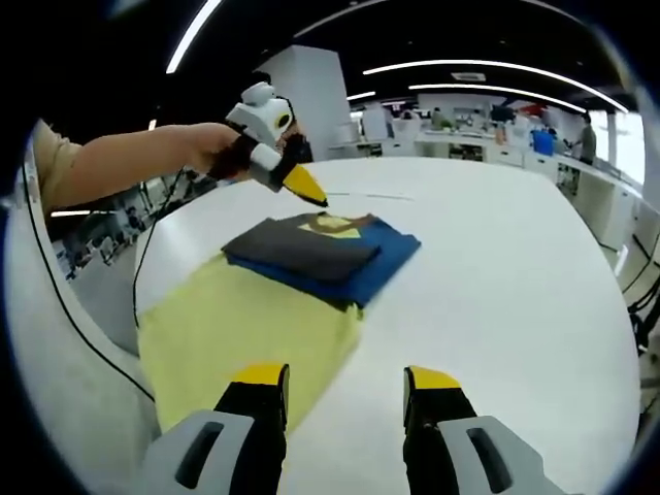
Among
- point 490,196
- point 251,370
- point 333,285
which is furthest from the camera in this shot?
point 490,196

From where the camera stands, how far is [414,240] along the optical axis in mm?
294

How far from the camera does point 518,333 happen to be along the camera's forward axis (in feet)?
0.471

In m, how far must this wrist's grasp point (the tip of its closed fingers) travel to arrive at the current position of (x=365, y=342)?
0.060

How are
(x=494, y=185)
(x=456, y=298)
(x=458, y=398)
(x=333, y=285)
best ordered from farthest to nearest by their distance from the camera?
(x=494, y=185) > (x=333, y=285) > (x=456, y=298) > (x=458, y=398)

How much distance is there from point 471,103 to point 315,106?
4.256 metres

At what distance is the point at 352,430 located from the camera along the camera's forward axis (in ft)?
0.403

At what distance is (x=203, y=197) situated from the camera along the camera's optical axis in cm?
133.9

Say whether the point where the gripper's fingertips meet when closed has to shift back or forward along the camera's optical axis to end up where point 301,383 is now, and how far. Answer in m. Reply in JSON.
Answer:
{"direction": "forward", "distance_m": 0.035}

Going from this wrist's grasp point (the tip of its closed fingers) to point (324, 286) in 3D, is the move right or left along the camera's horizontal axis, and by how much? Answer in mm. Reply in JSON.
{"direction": "left", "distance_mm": 30}

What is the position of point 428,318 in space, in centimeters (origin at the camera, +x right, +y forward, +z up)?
(8.2, 18.9, -5.2)

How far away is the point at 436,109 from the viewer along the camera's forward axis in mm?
4155

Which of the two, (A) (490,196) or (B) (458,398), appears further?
(A) (490,196)

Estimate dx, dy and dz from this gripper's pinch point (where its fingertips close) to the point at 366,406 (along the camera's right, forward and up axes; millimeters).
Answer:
(8, 9, -51)

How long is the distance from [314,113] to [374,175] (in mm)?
2611

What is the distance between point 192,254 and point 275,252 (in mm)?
288

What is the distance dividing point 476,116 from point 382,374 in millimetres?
6042

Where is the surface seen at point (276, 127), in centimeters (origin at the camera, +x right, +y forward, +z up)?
(-8.3, 23.8, 17.8)

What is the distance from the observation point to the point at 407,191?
0.491 m

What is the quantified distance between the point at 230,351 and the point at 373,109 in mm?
2655

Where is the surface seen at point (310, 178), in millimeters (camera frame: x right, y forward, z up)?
(-37, 258, 105)

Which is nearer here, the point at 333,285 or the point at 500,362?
the point at 500,362

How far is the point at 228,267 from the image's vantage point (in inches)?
13.65

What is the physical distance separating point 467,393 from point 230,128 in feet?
1.251

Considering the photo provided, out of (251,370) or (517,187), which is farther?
(517,187)

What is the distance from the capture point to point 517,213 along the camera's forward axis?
298 mm

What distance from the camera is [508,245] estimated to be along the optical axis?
9.34 inches
